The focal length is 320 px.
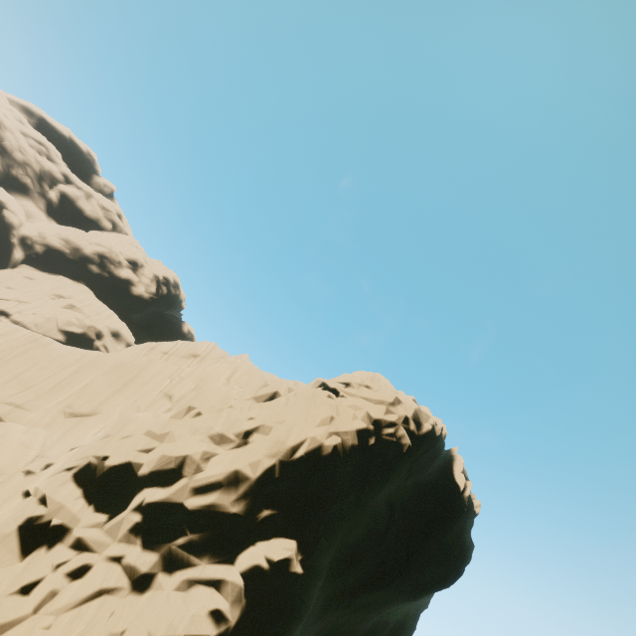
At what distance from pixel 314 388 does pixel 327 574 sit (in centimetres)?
840

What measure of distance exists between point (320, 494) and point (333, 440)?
2.18m

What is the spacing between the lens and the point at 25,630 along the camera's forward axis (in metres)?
10.1

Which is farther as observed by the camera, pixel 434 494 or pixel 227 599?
pixel 434 494

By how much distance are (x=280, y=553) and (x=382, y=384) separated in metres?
10.8

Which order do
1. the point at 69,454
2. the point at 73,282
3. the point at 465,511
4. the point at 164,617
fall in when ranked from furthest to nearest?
the point at 73,282
the point at 465,511
the point at 69,454
the point at 164,617

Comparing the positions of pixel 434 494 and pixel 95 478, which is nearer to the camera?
pixel 95 478

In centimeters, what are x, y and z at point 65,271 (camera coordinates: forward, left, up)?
(7700, 6124, 1119)

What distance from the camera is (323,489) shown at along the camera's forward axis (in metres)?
13.3

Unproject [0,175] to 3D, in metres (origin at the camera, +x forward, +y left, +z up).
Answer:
(73.38, 73.26, 32.90)

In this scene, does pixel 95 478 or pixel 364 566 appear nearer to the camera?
pixel 95 478

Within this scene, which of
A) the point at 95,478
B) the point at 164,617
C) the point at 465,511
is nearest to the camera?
the point at 164,617

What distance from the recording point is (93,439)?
1559 centimetres

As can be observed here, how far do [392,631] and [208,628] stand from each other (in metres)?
13.9

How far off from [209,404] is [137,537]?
19.1ft

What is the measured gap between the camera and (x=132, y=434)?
14.8m

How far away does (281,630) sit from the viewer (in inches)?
448

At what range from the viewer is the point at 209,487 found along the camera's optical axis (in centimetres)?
1284

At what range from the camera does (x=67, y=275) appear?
252 feet

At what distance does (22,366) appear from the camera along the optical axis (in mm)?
22406

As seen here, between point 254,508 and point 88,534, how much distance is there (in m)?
6.39

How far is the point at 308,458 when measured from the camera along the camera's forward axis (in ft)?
43.7

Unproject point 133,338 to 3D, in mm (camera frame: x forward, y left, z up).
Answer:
(76500, 44346, -4901)
